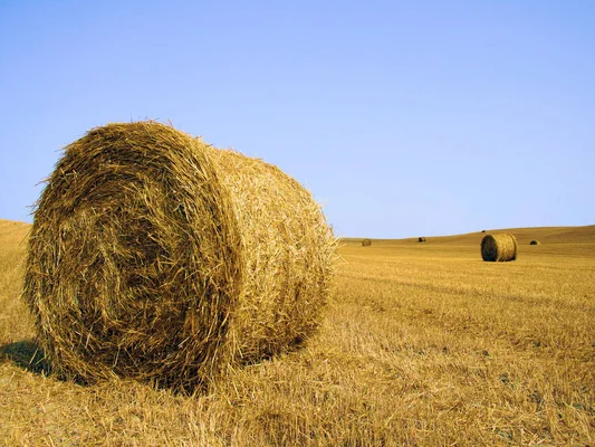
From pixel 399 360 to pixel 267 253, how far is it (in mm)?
1697

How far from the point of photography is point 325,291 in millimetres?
5703

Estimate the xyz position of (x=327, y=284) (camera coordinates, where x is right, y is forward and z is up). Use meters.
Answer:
(0.34, 5.76, -0.69)

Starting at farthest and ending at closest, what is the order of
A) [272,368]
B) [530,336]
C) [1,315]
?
[1,315]
[530,336]
[272,368]

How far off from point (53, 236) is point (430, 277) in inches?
408

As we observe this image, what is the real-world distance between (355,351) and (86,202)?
123 inches

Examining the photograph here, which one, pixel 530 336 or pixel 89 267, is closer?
pixel 89 267

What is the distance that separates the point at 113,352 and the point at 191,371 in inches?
31.7

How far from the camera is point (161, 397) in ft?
13.9

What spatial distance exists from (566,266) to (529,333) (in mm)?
13516

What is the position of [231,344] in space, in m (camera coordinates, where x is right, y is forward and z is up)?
(-0.57, 4.40, -1.05)

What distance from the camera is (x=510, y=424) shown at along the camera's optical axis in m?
3.52

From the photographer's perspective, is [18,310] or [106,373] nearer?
[106,373]

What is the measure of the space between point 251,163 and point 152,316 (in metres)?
1.90

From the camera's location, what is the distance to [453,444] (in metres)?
3.13

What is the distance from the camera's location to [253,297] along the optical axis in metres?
4.64

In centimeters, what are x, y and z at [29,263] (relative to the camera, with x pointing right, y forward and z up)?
(-268, 512, -40)

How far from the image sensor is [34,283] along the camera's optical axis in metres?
5.09

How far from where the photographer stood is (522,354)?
5383 mm

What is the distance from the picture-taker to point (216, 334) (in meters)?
4.31

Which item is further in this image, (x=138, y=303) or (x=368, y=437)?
(x=138, y=303)

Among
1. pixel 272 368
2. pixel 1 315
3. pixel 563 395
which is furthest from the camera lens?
pixel 1 315

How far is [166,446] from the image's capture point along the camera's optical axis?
3211mm
